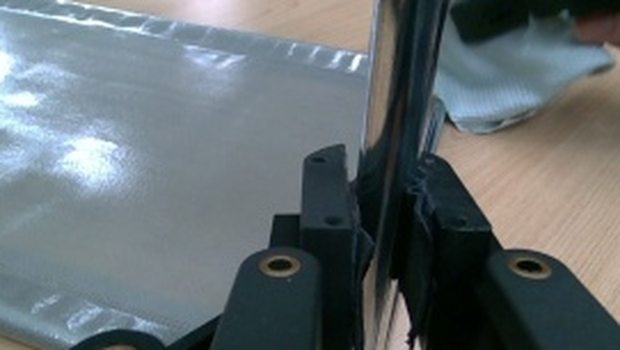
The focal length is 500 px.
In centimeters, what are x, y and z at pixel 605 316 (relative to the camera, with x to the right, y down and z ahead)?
(3.7, 1.8, 6.1)

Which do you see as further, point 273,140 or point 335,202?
point 273,140

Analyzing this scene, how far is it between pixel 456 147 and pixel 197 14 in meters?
0.262

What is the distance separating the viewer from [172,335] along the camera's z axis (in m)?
0.179

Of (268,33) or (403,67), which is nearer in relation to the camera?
(403,67)

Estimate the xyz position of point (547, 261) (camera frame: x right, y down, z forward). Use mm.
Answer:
(36, 13, 74)

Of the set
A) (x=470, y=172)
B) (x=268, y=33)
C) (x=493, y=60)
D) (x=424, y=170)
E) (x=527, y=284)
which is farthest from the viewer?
(x=268, y=33)

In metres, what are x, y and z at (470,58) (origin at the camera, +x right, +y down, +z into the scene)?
(0.096, -0.070, 0.297)

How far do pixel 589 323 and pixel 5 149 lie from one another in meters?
0.284

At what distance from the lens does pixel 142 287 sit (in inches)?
7.72

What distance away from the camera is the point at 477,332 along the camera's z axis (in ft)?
0.262

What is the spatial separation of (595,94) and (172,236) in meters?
0.298

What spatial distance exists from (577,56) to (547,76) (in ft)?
0.063

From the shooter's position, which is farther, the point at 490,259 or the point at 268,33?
the point at 268,33

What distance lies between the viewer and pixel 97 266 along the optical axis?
0.668ft

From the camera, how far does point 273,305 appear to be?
64mm

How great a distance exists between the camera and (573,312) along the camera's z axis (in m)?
0.062

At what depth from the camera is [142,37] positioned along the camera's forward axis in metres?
0.387

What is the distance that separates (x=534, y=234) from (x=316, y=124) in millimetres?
134

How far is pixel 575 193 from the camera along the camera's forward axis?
0.252 m

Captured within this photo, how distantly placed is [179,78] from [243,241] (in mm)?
161

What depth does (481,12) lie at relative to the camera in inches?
11.01

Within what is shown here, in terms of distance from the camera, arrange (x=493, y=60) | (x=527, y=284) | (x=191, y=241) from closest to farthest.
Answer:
(x=527, y=284)
(x=191, y=241)
(x=493, y=60)
